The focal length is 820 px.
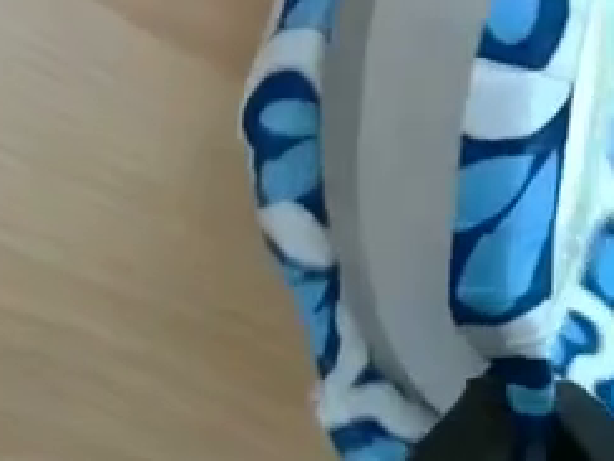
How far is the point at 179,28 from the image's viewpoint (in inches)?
6.99

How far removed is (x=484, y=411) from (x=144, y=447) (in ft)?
0.36

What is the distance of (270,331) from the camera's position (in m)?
0.19

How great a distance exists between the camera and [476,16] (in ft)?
0.29

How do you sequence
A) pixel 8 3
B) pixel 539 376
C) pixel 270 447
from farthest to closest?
pixel 270 447 → pixel 8 3 → pixel 539 376

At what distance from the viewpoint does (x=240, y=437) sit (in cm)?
19.2

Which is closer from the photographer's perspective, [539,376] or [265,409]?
[539,376]

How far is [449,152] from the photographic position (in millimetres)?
93

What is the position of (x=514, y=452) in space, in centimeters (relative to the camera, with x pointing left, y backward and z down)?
(-2.2, -8.4, 2.4)

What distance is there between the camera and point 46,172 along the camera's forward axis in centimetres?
16.7

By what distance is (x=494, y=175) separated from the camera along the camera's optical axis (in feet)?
0.29

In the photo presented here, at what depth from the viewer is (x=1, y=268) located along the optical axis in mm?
164

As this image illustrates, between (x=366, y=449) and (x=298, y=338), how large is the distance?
3.17 inches

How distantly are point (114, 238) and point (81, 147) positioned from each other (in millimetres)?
19

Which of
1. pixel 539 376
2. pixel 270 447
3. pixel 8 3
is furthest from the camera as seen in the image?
pixel 270 447

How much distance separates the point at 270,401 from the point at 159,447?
27 mm

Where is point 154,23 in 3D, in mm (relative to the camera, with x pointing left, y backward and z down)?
(30, -175, -41)

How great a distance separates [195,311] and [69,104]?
49 millimetres

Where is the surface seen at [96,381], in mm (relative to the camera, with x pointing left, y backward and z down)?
(42, -175, 31)

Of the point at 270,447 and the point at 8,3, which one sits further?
the point at 270,447

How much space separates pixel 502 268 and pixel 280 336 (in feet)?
0.36

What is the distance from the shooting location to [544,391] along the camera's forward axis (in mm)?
92
